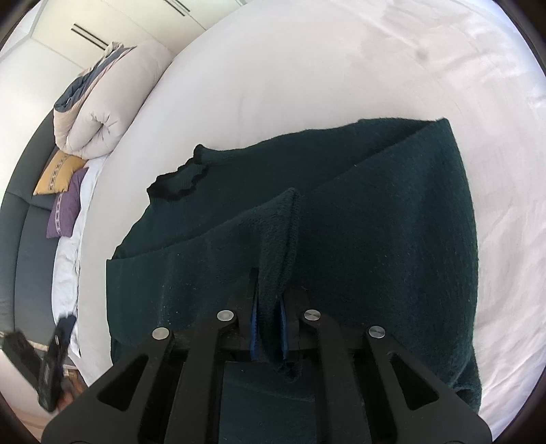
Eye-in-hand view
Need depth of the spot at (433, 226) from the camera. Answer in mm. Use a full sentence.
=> Measured from the camera, the spot at (433, 226) is 84 millimetres away.
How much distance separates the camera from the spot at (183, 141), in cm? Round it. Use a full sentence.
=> The distance from the camera to the spot at (183, 141) is 30 centimetres.
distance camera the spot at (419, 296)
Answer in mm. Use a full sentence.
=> The camera is separated from the spot at (419, 296) by 78 millimetres.
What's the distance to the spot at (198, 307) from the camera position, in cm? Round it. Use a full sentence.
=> From the lens, the spot at (198, 307) is about 16 centimetres away.
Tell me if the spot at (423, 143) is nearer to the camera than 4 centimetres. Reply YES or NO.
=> NO
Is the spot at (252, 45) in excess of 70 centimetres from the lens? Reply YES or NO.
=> NO
